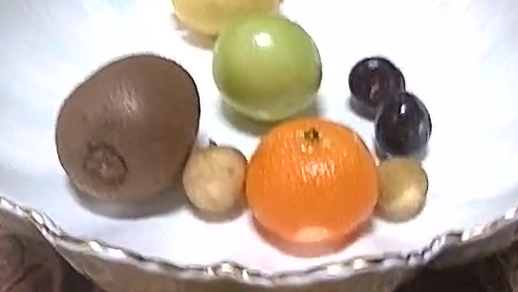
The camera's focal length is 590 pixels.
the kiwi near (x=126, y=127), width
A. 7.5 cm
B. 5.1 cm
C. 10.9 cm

B. 5.1 cm

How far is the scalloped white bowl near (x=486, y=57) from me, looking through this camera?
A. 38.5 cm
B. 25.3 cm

B. 25.3 cm

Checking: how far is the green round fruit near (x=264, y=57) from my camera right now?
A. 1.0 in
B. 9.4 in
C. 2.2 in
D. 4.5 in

B. 9.4 in

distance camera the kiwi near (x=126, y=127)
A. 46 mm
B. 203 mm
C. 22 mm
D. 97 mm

B. 203 mm

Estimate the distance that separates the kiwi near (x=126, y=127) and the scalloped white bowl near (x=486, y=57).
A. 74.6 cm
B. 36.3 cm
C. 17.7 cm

C. 17.7 cm

